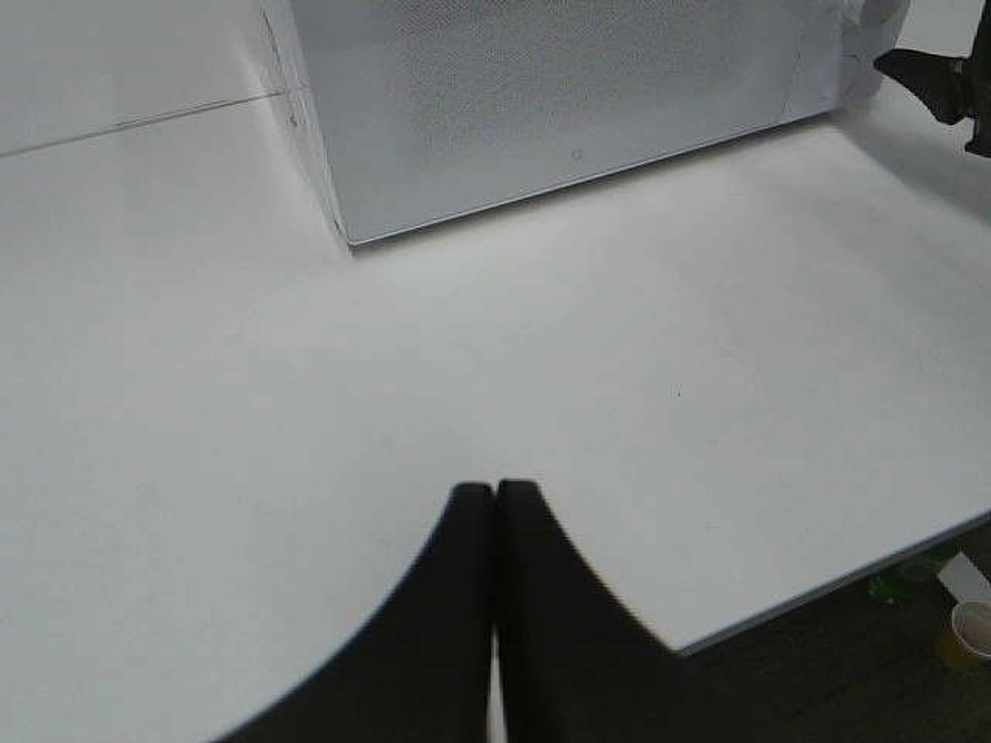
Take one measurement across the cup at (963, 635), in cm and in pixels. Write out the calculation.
True size ~ 9.8 cm
Edges: (963, 602), (963, 669)
Apparent size = 669 - 602 = 67 px
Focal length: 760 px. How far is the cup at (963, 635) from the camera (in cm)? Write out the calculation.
Distance = focal length * true size / apparent size = 760 * 9.8 / 67 = 111.2 cm
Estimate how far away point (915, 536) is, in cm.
38.6
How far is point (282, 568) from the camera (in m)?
0.385
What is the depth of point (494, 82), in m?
0.470
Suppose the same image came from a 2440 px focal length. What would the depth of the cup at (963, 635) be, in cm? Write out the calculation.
Distance = focal length * true size / apparent size = 2440 * 9.8 / 67 = 356.9 cm
